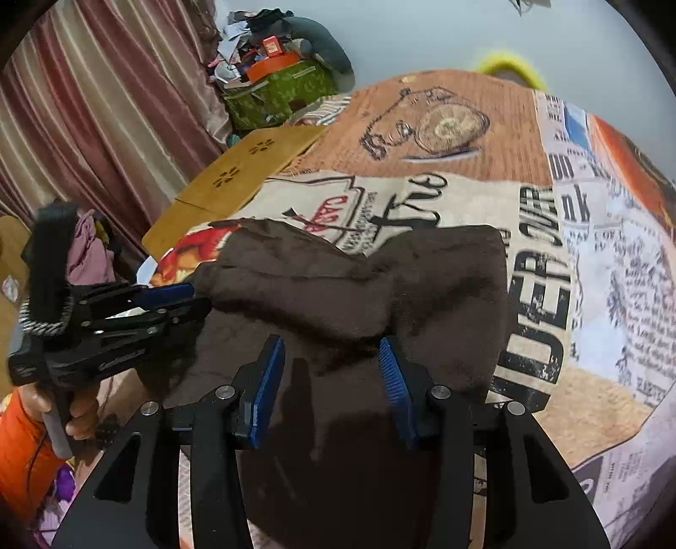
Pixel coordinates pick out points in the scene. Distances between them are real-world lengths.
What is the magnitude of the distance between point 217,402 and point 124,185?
5.115 ft

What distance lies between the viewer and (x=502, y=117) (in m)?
0.29

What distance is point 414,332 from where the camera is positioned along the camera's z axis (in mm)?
113

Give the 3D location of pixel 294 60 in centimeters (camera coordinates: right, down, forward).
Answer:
(-18.6, -116.0, 100.0)

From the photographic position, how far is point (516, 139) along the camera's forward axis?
258mm

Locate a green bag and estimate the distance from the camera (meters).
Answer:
(279, 93), 1.046 meters

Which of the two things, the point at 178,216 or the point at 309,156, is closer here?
the point at 309,156

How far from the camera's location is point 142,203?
3.700 feet

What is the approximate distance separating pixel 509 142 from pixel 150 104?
5.413ft

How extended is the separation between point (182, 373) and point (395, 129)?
450 millimetres

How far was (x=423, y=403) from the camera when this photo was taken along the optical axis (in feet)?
0.23

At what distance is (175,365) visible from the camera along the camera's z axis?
0.17m

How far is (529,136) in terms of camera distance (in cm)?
25.5

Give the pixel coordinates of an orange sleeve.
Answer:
(21, 444)

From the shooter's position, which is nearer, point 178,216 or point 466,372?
point 466,372

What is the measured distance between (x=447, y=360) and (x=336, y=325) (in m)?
0.06

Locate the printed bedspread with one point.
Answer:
[592, 254]

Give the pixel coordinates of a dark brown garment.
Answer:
[338,287]

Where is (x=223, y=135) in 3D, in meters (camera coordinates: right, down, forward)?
(-0.662, -0.909, 1.354)

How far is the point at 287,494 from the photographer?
0.309 ft

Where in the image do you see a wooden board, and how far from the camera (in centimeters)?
(245, 169), 55.5 centimeters

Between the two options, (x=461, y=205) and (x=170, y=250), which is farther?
(x=170, y=250)
